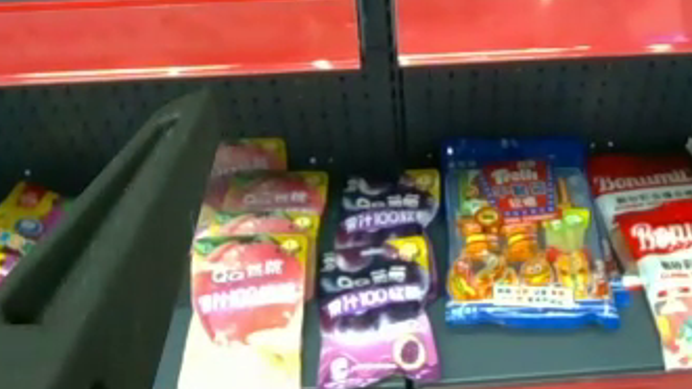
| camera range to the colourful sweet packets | 0.690 m |
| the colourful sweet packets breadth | 0.154 m |
